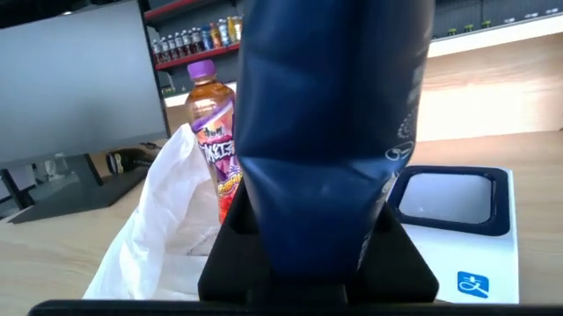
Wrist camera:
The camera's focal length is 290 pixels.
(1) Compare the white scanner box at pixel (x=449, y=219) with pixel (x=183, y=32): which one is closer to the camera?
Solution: the white scanner box at pixel (x=449, y=219)
